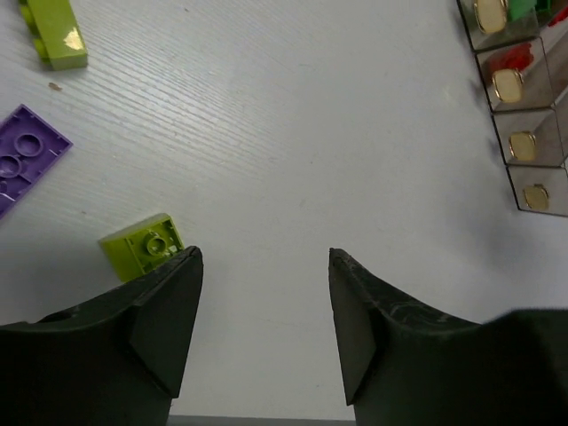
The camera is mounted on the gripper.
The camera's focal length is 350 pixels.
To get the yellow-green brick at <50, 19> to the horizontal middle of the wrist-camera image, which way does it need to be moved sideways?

right

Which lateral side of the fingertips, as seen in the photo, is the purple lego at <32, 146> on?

left

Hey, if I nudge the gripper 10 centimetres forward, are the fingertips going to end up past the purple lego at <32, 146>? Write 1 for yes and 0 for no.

1

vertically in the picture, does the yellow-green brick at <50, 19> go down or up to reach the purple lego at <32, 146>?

down

